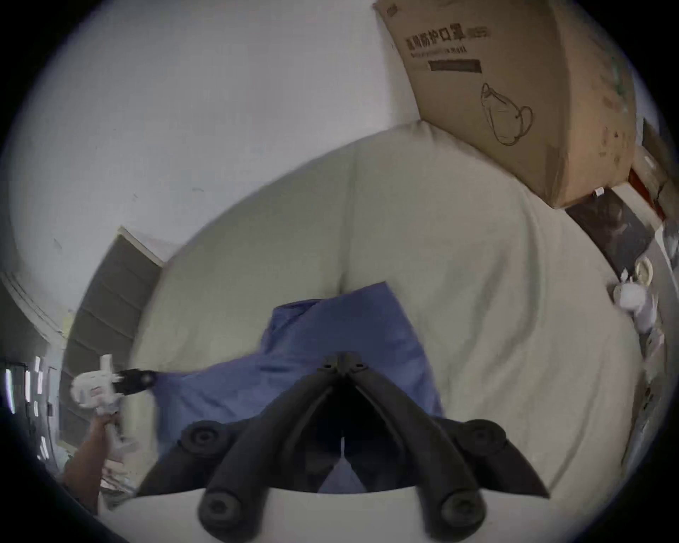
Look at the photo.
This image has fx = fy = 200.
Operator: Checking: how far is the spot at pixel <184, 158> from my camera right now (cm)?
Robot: 55.7 centimeters
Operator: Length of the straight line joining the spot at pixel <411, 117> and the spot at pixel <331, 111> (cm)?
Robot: 29.7 centimeters
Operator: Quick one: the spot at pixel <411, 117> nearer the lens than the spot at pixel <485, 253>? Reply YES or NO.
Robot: NO
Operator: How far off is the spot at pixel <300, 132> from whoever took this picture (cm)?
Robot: 59.7 centimeters
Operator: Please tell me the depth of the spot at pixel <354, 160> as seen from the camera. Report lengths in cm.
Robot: 51.3 centimeters
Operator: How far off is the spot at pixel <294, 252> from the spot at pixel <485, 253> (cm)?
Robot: 31.4 centimeters
